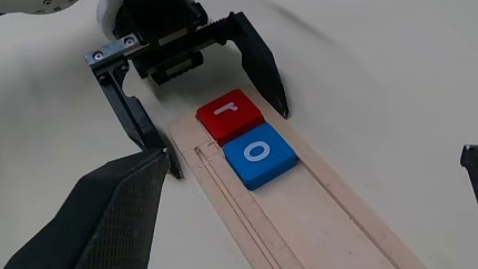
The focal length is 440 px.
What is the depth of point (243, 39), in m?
0.279
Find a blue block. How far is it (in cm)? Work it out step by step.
Location: (260, 155)
Edges: (234, 170), (284, 140)
Size in the image = √((284 − 234)² + (170 − 140)²) = 58 px
Actual size ≈ 3.2 cm
Depth = focal length × actual size ÷ size in the image = 440 × 3.2 ÷ 58 = 24.3 cm
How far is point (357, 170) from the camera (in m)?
0.231
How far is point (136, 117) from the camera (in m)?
0.254
